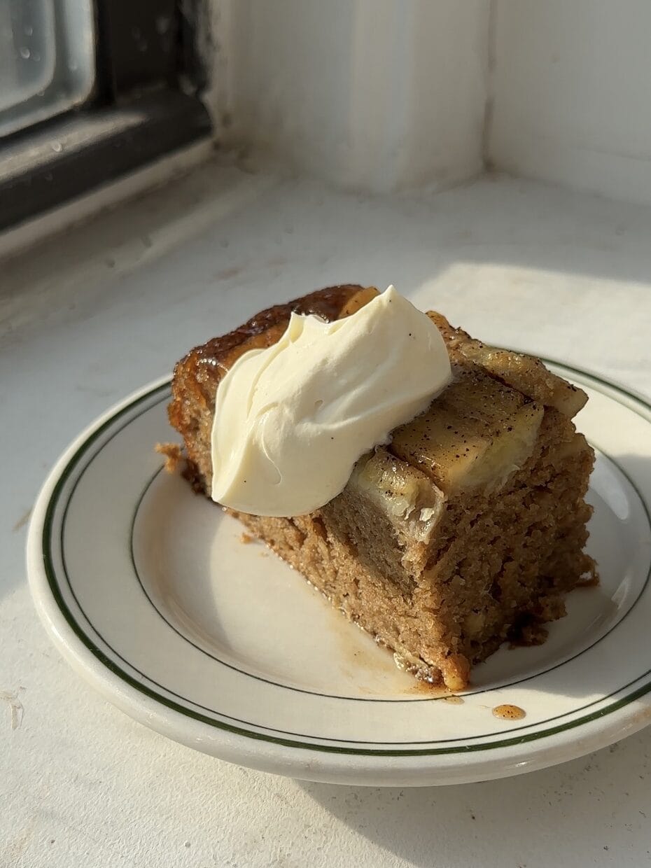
### Is the banana upside-down cake at (430, 501) farther from the camera than the point at (222, 372)?
No.

### In this picture, how far from the camera is the point at (507, 739)? Measure in millimeters.
Approximately 281 mm.

### Estimate the real-world distance between the point at (79, 540) and the banana upside-down cake at (430, 501). Measure in millimeters.
Approximately 79 mm.

### please estimate depth for the point at (488, 611)
Measure in millimeters.
Approximately 327 mm.

### Tell me the distance from the viewpoint to the point at (79, 540). Measure in millimeters.
Approximately 336 mm.

